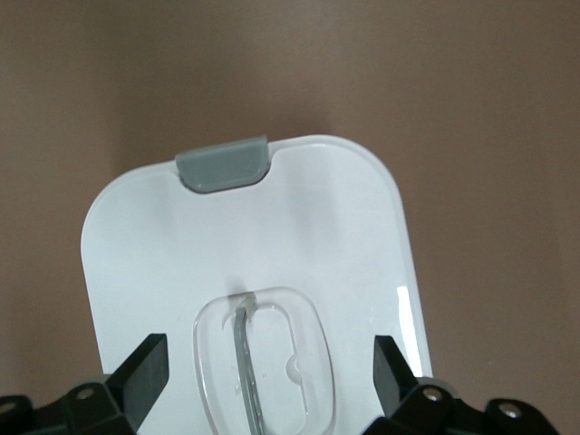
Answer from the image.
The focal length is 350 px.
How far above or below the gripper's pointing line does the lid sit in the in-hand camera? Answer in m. Up 0.021 metres.
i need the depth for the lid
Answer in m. 0.246 metres.
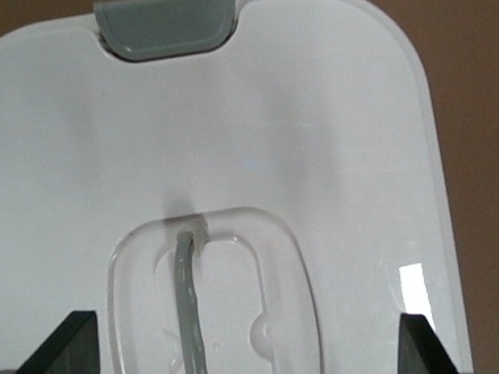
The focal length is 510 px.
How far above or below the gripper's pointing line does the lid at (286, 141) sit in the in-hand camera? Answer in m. Up 0.059 metres.
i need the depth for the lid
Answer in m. 0.238 metres.
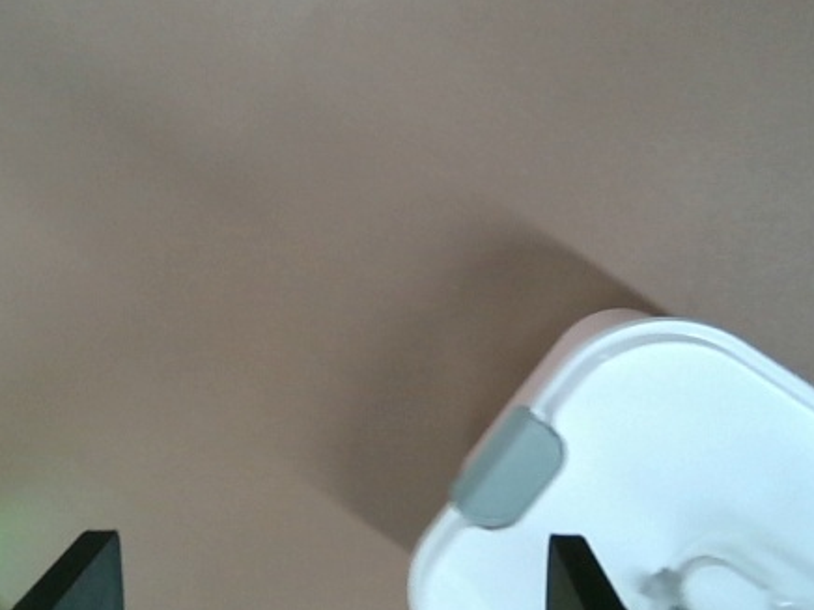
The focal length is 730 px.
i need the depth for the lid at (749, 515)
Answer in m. 0.356 metres.
